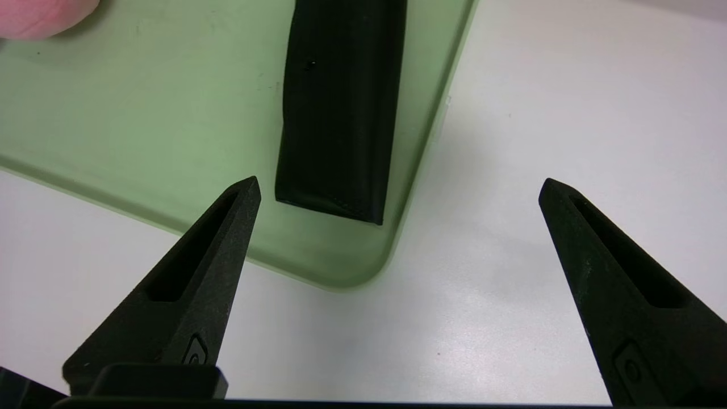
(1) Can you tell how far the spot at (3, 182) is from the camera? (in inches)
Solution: 10.6 in
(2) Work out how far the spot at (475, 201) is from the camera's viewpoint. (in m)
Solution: 0.233 m
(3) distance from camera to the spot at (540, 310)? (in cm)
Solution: 22.7 cm
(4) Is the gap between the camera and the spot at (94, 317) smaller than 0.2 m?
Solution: nope
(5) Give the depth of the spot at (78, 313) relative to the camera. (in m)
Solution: 0.263 m
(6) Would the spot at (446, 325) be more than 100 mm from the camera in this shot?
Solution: yep
